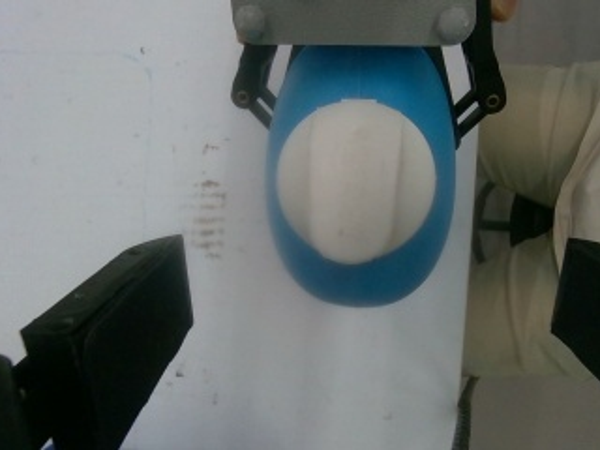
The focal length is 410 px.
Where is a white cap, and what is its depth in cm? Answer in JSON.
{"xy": [355, 182], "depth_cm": 9.1}
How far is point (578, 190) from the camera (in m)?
0.432
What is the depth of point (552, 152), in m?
0.465
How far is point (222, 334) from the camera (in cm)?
37.1
